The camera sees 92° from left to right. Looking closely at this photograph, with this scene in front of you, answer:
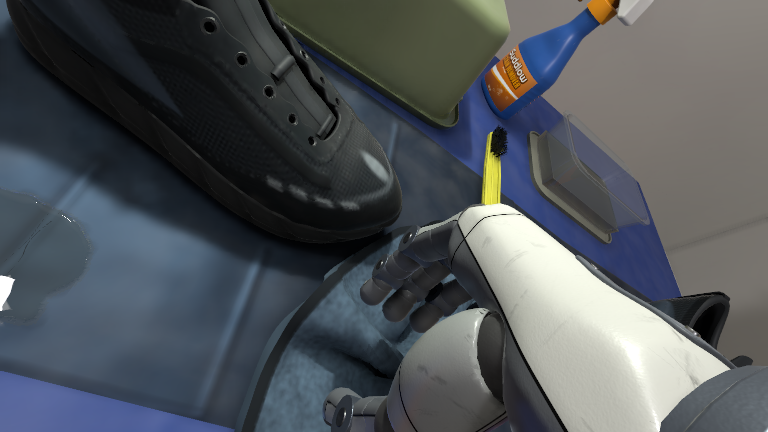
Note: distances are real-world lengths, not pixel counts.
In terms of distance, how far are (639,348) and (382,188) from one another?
204 millimetres

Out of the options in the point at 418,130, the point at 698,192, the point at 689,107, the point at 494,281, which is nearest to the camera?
the point at 494,281

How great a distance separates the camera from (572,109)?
123.1cm

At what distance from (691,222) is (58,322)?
2.010 metres

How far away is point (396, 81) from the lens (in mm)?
401

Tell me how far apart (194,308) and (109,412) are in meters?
0.056

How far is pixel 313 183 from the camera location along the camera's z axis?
0.226m

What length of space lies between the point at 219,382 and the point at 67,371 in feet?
0.212

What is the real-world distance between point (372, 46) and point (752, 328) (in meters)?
1.793

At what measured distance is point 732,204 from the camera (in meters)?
1.461

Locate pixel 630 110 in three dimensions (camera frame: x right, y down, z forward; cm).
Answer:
(79.5, -34.0, 120.6)

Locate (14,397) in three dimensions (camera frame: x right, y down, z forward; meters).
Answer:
(-0.151, 0.074, 0.153)

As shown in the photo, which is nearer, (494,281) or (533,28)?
(494,281)

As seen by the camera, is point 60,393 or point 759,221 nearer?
point 60,393

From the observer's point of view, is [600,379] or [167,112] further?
[167,112]

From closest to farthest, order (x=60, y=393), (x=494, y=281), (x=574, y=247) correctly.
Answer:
(x=494, y=281) → (x=60, y=393) → (x=574, y=247)

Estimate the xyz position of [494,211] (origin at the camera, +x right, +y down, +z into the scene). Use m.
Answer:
(0.038, -0.002, 0.130)

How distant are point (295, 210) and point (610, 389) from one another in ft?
0.634

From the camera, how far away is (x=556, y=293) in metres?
0.085

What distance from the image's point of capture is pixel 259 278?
0.767 feet

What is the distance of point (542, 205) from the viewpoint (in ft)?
1.693

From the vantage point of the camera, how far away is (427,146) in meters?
0.412

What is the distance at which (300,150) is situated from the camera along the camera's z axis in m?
0.219
